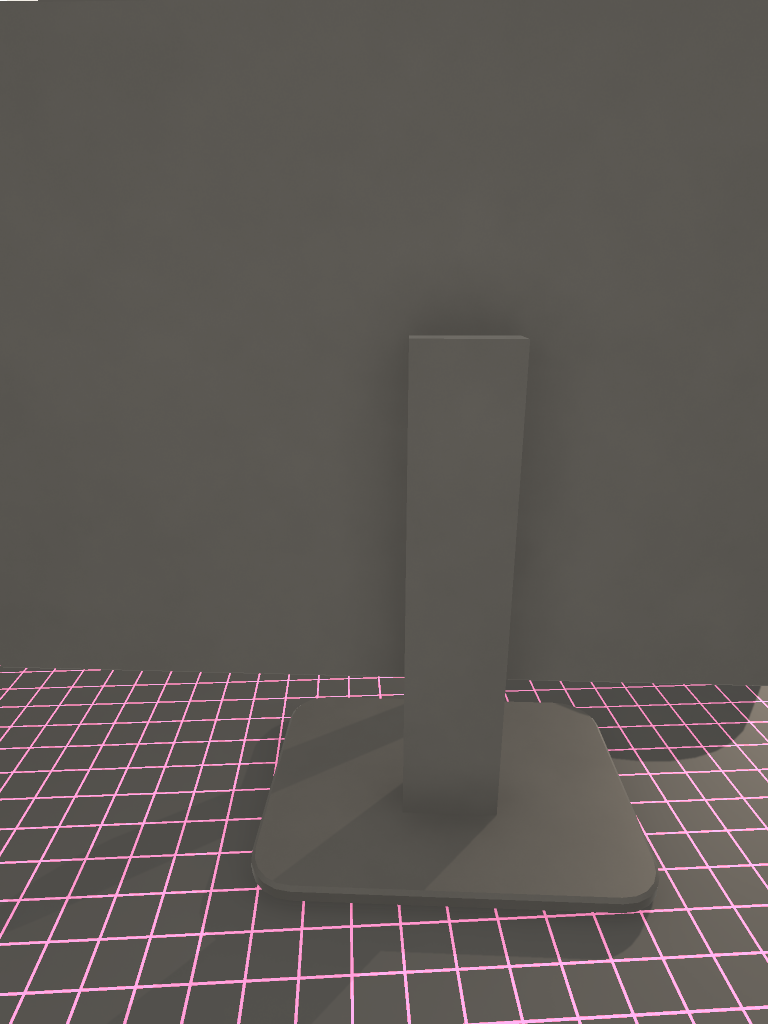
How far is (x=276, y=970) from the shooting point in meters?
0.30

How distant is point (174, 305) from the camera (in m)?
0.32

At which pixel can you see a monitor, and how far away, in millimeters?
[270, 398], 337 millimeters

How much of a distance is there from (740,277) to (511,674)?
23.8 centimetres

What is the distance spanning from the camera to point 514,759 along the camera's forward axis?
0.43 metres

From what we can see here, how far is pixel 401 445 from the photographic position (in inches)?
13.45

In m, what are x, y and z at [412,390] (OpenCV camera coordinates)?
(0.013, -0.057, 0.306)

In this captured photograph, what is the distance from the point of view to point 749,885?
349 millimetres

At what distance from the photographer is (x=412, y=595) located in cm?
34.0

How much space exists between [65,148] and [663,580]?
37.0 cm

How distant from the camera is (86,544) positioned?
0.37m

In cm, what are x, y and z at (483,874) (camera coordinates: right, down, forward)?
(5.2, 19.1, 34.3)

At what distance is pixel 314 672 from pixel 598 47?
1.120ft

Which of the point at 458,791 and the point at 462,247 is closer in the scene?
the point at 462,247

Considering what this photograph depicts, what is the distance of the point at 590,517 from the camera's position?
35.0 cm

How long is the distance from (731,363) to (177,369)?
0.909 ft

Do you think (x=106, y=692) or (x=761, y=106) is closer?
(x=761, y=106)

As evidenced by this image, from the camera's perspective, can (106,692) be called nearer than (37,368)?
No
